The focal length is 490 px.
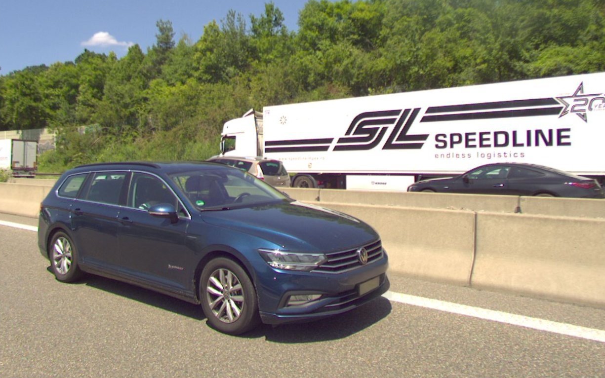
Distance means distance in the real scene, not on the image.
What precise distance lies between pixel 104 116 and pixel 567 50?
5013 centimetres

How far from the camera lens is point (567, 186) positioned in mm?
12396

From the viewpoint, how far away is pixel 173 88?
2332 inches

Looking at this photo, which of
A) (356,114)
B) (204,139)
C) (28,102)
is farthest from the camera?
(28,102)

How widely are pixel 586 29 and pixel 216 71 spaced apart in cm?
3701

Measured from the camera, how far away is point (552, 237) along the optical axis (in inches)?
215

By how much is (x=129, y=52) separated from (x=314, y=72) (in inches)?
1319

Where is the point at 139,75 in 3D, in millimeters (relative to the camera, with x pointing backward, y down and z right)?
(-62511, -14594, -21573)

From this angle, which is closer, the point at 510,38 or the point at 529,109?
the point at 529,109

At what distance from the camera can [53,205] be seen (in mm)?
5916

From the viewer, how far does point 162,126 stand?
183 feet

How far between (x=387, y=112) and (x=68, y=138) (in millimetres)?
52330

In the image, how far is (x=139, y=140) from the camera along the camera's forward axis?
57.9 meters

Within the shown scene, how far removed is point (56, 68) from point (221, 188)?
3170 inches

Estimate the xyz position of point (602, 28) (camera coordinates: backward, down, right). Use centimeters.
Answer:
(-2876, -871, 1653)

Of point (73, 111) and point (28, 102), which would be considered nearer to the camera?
point (28, 102)

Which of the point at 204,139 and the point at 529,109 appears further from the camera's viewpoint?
the point at 204,139

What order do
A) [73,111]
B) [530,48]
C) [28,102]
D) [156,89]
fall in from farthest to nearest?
[73,111] > [28,102] > [156,89] > [530,48]

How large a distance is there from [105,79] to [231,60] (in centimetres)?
2382

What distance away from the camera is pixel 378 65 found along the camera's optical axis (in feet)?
127

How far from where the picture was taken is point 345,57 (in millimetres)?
43311

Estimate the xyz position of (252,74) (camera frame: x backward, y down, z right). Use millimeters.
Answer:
(-53131, -12226, -5608)

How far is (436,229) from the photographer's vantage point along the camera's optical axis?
6132mm
